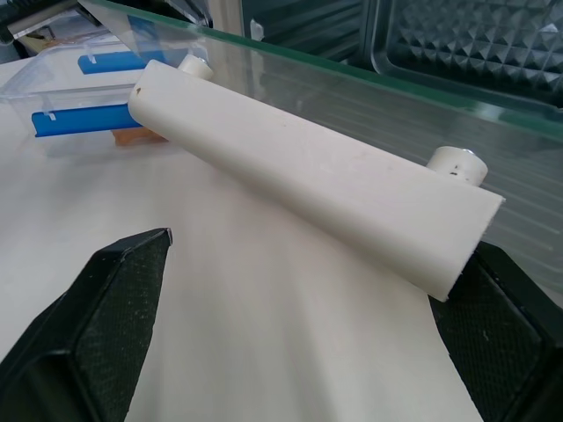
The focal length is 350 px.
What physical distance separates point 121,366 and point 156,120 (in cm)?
8.1

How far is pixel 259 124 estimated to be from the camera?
101 millimetres

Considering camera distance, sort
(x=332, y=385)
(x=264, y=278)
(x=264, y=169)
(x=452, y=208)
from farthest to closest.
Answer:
1. (x=264, y=278)
2. (x=332, y=385)
3. (x=264, y=169)
4. (x=452, y=208)

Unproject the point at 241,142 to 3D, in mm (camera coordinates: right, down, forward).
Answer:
(-10, -20, 102)

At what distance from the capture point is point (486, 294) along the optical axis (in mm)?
68

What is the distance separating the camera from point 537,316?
5.9 centimetres

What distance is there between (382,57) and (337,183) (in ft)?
1.041

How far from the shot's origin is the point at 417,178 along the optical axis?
0.079 m

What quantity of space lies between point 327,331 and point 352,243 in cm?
12.1

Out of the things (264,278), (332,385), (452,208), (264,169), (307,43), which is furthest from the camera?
(307,43)

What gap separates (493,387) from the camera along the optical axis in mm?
65

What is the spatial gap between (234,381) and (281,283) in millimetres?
64

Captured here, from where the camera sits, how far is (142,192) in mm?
297

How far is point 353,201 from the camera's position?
3.26 inches

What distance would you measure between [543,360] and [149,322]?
79 millimetres

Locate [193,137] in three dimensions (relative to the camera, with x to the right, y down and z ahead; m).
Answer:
(-0.026, -0.023, 0.111)

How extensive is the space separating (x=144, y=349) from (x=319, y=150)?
0.211 ft

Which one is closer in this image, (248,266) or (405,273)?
(405,273)

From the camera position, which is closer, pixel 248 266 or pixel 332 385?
pixel 332 385

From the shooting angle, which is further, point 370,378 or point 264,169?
point 370,378

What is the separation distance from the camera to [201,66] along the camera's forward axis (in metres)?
0.126

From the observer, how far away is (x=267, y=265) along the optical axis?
0.228 m

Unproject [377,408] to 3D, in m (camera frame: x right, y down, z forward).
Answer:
(0.047, 0.092, 0.159)
